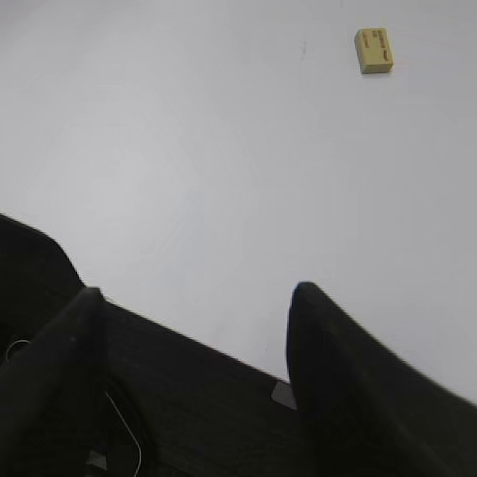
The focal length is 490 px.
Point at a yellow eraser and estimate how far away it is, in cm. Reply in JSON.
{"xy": [373, 44], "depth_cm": 36.4}
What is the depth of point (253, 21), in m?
0.379
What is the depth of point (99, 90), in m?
0.357
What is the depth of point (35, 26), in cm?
37.2
